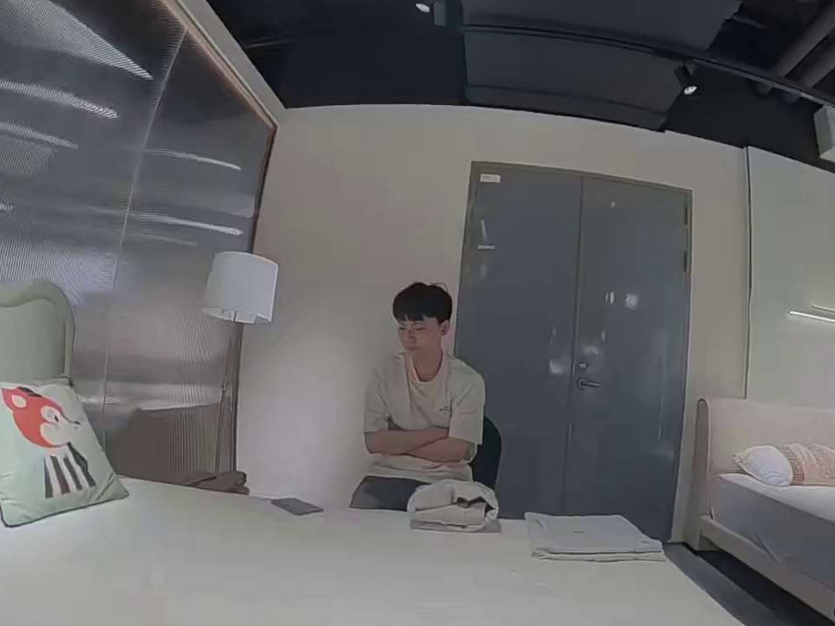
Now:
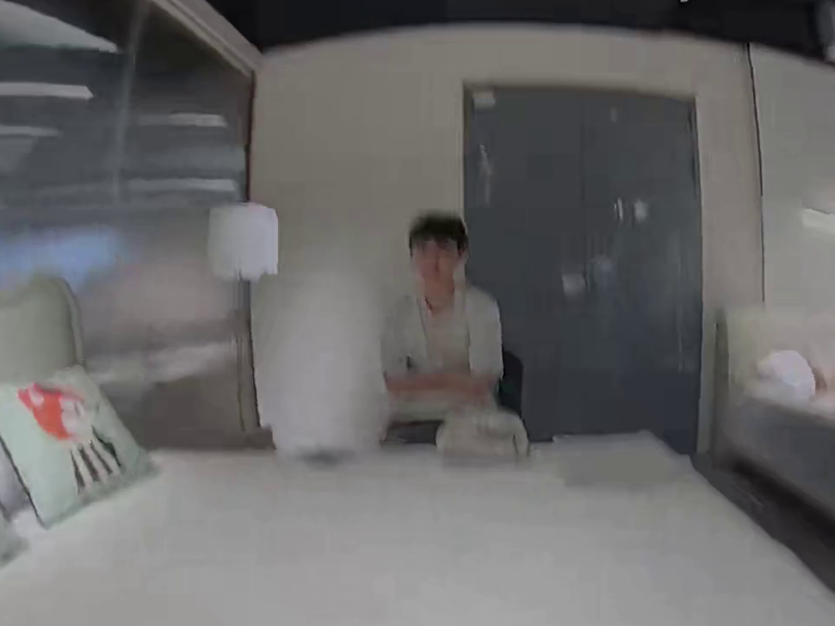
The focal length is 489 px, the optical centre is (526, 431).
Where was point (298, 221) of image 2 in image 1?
[298, 279]
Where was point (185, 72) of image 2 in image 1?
[209, 114]
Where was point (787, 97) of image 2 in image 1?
[781, 197]
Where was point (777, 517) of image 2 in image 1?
[749, 607]
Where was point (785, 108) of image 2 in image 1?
[778, 208]
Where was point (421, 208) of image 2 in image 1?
[415, 278]
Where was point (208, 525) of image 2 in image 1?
[168, 553]
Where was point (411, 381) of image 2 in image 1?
[390, 442]
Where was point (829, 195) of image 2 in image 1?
[816, 291]
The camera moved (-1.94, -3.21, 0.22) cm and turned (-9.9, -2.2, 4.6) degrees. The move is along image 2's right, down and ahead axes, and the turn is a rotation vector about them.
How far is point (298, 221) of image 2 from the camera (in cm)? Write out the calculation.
Match in image 1: (298, 279)
Lens distortion: too large to triangulate
Depth by eye ≈ 254.2 cm
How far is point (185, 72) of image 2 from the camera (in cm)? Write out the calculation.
Match in image 1: (209, 114)
Lens distortion: too large to triangulate
Depth by eye ≈ 164.3 cm
